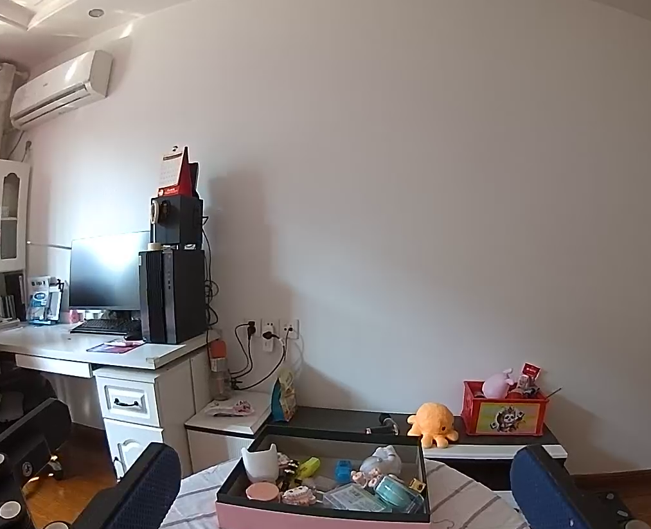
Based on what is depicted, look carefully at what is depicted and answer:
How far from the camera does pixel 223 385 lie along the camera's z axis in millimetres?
1648

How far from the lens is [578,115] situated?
4.906 feet

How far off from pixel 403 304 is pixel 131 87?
1.879 meters

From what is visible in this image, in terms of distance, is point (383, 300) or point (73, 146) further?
point (73, 146)

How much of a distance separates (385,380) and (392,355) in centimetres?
11.5

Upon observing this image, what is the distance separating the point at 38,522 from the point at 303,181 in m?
1.929

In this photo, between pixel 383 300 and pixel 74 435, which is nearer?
pixel 383 300

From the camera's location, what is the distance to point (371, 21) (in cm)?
166.9

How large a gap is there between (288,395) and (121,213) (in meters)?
1.275

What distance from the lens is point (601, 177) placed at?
57.97 inches

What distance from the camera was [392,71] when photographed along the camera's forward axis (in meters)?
1.651

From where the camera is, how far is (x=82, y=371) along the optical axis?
1281 millimetres

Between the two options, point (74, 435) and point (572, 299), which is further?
point (74, 435)

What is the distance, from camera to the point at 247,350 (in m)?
1.723

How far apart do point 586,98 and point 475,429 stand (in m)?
1.625

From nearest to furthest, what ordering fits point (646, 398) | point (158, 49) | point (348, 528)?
point (348, 528) < point (646, 398) < point (158, 49)

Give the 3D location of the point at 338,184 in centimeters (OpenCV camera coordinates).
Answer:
(5.5, -34.3, 167.9)

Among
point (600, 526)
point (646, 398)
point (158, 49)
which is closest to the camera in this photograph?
point (600, 526)

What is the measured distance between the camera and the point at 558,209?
4.961ft

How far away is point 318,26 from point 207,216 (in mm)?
1081

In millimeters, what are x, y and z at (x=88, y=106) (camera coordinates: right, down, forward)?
(-1420, -1024, 1960)

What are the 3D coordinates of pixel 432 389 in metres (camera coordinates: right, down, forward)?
(0.458, 0.528, 1.592)

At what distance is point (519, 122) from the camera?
1549 millimetres
